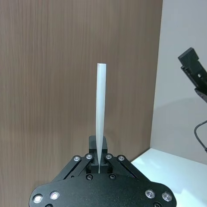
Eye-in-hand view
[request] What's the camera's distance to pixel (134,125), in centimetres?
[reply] Maybe 65.6 centimetres.
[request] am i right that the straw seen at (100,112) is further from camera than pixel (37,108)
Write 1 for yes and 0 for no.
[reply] 0
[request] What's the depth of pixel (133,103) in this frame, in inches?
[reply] Pixel (133,103) sits about 24.4 inches away.
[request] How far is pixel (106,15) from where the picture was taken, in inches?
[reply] Somewhere near 17.0 inches.
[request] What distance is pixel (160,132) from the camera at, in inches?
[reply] Looks like 30.2 inches.
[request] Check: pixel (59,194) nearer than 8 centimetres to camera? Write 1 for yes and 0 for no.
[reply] 0
